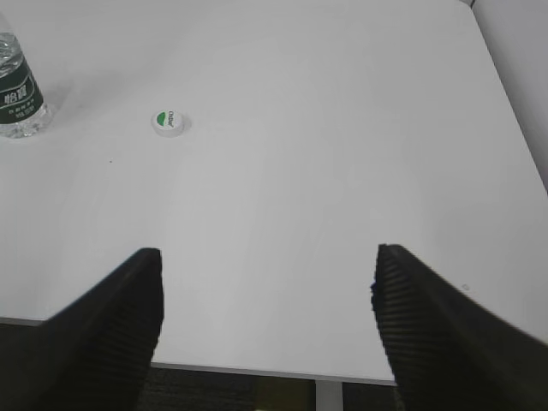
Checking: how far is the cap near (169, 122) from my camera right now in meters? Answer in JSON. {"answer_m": 0.462}
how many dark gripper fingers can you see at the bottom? Two fingers
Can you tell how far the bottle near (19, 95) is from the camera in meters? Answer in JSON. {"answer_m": 0.402}
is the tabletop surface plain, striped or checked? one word Plain
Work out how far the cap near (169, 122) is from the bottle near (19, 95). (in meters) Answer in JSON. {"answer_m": 0.141}
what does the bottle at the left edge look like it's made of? It looks like clear plastic.
